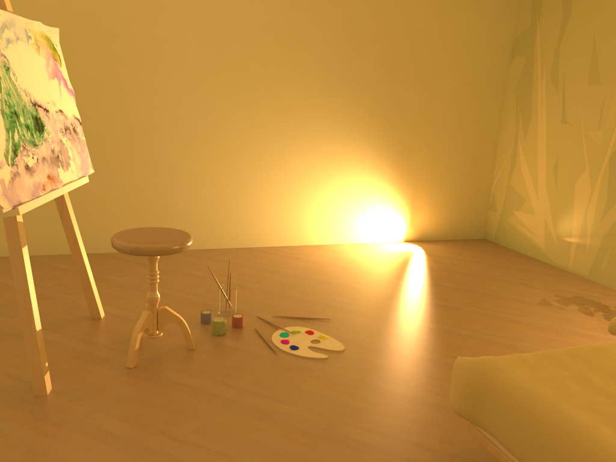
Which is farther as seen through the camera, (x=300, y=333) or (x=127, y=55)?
(x=127, y=55)

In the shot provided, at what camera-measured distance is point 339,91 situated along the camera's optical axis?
4244 millimetres

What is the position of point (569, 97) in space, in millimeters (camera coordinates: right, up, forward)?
(2026, 1035, 4125)

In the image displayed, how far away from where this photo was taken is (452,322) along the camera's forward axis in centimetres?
302

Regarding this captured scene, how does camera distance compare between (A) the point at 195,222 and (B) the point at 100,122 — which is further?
(A) the point at 195,222

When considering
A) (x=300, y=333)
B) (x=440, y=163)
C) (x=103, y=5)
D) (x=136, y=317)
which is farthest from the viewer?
(x=440, y=163)

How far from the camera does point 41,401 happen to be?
6.63ft

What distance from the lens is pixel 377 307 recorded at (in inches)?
125

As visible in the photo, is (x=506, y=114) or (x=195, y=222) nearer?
(x=195, y=222)

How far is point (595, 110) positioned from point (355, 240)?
6.83 ft

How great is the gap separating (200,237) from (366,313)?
5.38 ft

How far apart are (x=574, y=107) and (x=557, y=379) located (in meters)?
3.18

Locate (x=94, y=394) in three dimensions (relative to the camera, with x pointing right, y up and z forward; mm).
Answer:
(-835, -641, 2088)

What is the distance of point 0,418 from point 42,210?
211cm

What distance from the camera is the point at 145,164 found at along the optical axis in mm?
3867

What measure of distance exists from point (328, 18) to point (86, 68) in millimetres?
1795

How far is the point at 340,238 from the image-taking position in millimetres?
4565

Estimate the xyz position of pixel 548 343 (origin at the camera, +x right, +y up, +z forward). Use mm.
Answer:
(1270, -596, 2820)

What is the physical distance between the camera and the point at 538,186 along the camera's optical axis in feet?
14.6

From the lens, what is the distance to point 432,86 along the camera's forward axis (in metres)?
4.52

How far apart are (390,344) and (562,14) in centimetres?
314

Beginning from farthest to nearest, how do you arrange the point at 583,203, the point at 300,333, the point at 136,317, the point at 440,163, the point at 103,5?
the point at 440,163 > the point at 583,203 > the point at 103,5 > the point at 300,333 > the point at 136,317

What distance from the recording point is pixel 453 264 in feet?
13.7
